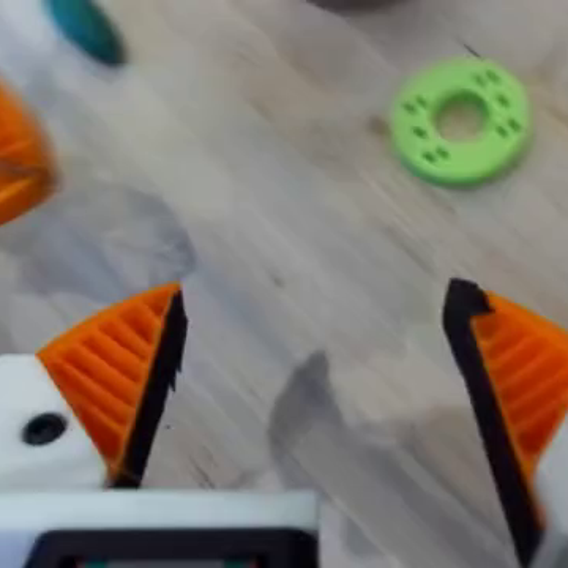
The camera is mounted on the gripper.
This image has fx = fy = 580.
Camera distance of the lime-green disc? around 37.4 centimetres
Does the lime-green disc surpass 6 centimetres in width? yes
